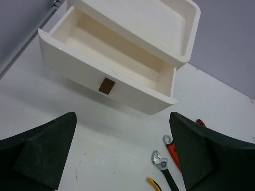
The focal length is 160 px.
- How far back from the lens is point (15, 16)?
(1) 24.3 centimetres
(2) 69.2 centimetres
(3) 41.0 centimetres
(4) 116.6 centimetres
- 3
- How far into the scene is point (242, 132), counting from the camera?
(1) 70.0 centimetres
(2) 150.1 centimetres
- 1
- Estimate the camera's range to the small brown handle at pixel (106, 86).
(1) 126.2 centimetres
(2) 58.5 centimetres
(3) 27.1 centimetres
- 3
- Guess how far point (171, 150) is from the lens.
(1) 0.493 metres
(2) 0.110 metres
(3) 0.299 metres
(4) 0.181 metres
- 1
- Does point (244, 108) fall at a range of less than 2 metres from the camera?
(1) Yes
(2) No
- 1
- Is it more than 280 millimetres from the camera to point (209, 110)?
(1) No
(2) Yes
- 2
